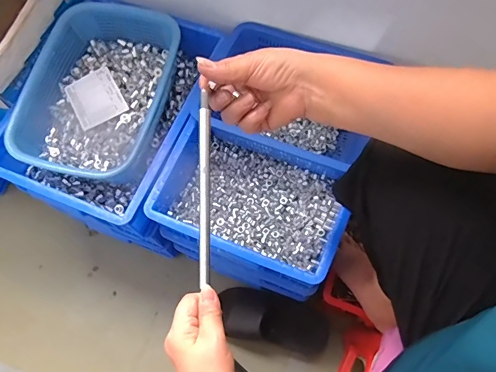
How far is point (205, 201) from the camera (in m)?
0.40
